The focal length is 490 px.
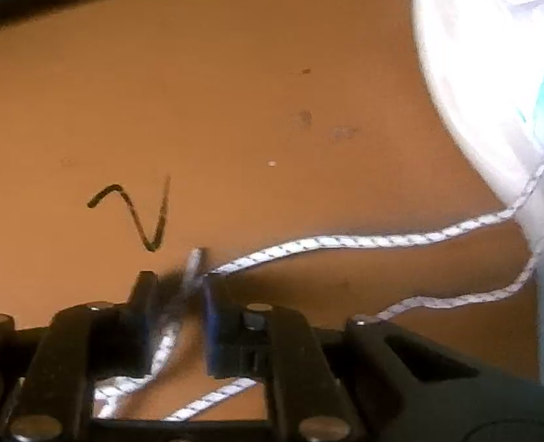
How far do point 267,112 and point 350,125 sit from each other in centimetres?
3.7

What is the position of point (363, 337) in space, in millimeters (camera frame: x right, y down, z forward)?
(18, 22, 92)

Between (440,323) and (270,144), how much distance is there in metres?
0.10

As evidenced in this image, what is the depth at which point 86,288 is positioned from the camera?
0.17 metres

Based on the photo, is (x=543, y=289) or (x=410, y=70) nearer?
(x=543, y=289)

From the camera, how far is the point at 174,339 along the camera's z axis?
16.6 cm

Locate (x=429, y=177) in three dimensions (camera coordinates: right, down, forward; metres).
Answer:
(0.070, -0.018, 0.208)

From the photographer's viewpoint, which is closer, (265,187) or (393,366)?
(393,366)

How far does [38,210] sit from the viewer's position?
0.17 metres

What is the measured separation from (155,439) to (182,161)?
137 mm

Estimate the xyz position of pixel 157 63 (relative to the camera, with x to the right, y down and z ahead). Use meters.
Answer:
(-0.048, -0.068, 0.199)

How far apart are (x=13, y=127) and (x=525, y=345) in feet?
0.79

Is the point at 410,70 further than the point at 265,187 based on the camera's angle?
Yes

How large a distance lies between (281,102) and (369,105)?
41 millimetres

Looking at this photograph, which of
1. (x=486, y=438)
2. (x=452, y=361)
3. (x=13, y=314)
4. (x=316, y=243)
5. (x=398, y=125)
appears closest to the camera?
(x=486, y=438)

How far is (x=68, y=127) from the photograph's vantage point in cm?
18.2

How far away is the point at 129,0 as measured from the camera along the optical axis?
0.21 m

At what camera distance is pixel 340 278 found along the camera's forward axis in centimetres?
18.5

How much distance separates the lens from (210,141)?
0.19m

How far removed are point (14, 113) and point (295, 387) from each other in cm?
16.8

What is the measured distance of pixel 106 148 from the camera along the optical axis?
183 millimetres

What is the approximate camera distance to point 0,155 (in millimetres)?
172

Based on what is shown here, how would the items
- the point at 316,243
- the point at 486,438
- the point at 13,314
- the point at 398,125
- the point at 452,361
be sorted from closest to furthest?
the point at 486,438
the point at 452,361
the point at 13,314
the point at 316,243
the point at 398,125
